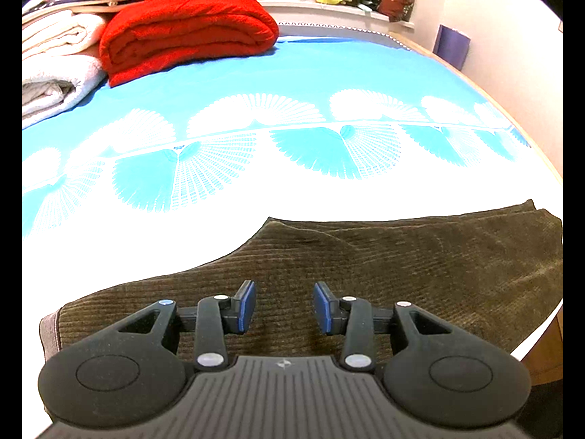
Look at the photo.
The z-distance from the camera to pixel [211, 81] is 56.6 cm.
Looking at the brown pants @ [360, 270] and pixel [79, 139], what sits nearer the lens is the brown pants @ [360, 270].
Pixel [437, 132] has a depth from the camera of 51.4 cm.
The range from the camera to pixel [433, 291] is 25.8 cm.
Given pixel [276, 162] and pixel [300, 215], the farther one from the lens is pixel [276, 162].
